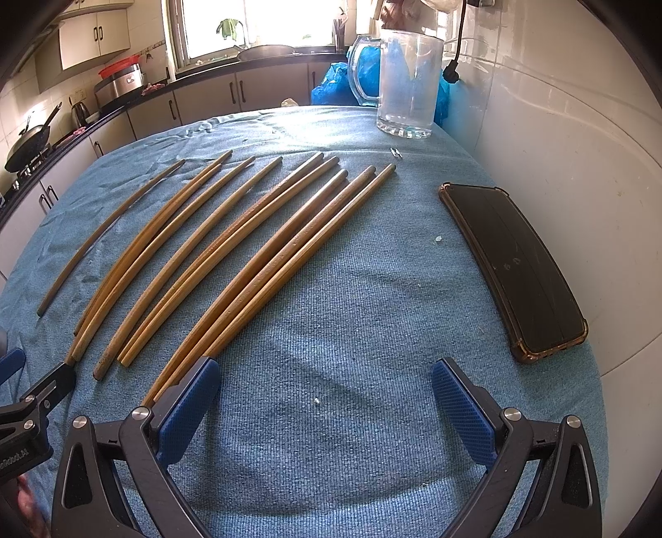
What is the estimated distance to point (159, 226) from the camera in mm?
173

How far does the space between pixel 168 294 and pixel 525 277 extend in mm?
232

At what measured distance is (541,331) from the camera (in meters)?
0.111

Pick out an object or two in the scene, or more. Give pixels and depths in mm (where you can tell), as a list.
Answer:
- black phone [512,264]: 141 mm
- glass mug [407,83]

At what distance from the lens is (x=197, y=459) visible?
8.5cm

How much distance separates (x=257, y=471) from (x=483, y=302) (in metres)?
0.152

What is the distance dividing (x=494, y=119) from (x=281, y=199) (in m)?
0.418

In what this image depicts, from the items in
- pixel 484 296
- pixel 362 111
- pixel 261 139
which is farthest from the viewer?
pixel 362 111

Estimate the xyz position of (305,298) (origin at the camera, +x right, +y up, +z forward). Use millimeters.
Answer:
(-11, -7, 137)

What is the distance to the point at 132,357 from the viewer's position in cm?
10.9

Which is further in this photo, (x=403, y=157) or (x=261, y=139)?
(x=261, y=139)

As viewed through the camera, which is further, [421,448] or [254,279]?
[254,279]

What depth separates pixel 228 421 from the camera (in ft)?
0.320

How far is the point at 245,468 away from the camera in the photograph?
0.084 metres

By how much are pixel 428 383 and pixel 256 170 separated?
225 millimetres

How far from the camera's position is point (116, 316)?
12.7 centimetres

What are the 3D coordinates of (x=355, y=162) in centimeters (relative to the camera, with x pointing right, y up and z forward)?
(2.9, 12.1, 22.8)

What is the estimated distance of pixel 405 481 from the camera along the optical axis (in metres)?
0.081
